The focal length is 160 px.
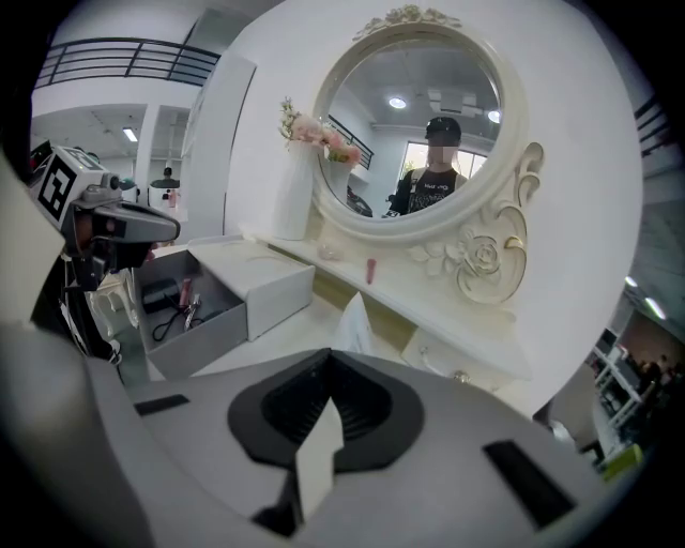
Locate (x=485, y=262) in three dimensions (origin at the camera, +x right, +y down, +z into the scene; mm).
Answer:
(251, -18, 215)

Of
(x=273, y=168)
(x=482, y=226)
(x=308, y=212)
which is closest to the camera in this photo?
(x=482, y=226)

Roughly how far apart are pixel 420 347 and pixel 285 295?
0.707ft

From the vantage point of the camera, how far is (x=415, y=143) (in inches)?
112.69

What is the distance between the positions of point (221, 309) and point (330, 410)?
0.215m

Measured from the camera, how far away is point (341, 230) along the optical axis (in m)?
0.374

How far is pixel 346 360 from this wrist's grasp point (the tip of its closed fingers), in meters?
0.021

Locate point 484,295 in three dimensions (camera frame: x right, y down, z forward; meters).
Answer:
(0.259, 0.039, 0.223)

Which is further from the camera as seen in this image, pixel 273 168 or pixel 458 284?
pixel 273 168

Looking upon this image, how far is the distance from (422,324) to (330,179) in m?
0.427

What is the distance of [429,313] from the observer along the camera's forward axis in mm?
208

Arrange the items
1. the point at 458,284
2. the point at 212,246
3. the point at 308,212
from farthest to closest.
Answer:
the point at 308,212 > the point at 212,246 > the point at 458,284

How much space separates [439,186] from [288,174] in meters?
0.734

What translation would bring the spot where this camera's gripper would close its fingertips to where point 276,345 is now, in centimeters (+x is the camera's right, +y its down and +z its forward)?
(-7.7, 4.8, 10.2)

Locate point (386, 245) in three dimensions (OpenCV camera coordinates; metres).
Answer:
(0.105, -0.058, 0.322)

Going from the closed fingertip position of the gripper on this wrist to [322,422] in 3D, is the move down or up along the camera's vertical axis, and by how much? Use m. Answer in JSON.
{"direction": "down", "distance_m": 0.099}

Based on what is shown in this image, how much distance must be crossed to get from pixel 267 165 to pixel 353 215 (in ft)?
1.533

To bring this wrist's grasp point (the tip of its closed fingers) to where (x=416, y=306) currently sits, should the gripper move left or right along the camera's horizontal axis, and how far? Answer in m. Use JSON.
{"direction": "right", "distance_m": 0.124}

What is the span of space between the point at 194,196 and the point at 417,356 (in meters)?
1.271

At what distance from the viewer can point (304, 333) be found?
0.799 ft

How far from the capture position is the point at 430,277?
28.4 centimetres

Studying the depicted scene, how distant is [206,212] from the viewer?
83.9cm

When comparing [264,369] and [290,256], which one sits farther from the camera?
[290,256]

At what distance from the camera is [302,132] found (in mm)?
282

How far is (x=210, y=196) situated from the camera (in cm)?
81.8

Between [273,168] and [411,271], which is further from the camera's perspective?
[273,168]

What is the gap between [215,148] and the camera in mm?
695
